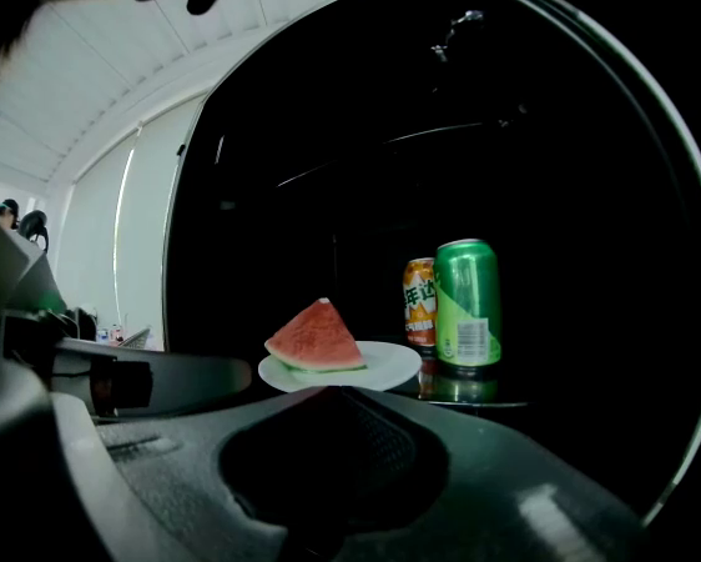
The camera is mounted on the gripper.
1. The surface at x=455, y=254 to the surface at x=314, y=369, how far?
16 cm.
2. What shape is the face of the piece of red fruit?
Triangle
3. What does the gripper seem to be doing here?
It seems to be reaching toward or placing a plate holding a slice of watermelon on a dark shelf.
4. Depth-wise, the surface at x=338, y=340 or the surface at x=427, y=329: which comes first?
The surface at x=338, y=340.
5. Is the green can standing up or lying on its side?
The green can is standing upright.
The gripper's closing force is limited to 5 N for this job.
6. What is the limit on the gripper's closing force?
The closing force is limited to 5 N.
